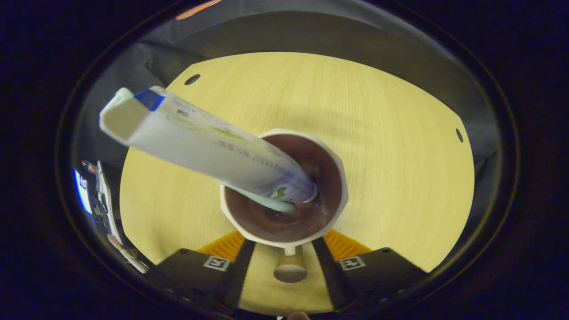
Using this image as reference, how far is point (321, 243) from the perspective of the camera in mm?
93

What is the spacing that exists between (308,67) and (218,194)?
1.034 ft

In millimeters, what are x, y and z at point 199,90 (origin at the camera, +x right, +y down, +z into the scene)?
(-188, -181, 232)

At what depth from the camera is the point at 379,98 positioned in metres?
0.20

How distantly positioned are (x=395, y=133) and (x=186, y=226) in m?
0.37

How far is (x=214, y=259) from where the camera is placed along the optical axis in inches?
2.28

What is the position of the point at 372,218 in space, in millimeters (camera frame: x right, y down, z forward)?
(115, 82, 151)

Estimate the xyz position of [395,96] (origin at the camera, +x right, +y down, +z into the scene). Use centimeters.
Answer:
(23.4, -16.3, 20.2)

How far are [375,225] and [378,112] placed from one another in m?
0.20

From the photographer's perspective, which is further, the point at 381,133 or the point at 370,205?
the point at 381,133

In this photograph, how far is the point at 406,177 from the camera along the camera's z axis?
16.0 cm

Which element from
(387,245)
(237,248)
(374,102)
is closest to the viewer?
(237,248)

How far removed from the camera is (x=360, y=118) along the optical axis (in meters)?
0.19

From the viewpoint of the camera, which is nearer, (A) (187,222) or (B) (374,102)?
(A) (187,222)

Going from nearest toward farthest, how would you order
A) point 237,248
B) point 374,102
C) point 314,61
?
point 237,248
point 374,102
point 314,61

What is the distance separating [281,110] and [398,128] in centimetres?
20.3

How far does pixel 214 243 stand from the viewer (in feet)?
0.28

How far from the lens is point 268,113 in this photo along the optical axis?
20.1 centimetres

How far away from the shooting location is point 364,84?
21.2 centimetres

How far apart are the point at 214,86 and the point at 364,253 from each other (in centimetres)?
36.2

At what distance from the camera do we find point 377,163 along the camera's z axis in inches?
6.71

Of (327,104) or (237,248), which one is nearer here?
(237,248)

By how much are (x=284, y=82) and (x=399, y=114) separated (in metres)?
0.23
